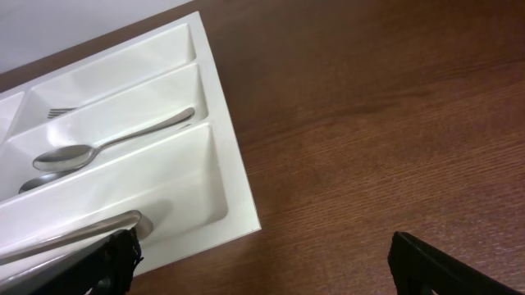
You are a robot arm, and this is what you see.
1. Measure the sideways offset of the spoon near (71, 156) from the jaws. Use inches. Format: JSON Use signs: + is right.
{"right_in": -8.7}
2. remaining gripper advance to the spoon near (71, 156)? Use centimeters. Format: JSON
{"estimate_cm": 20.1}
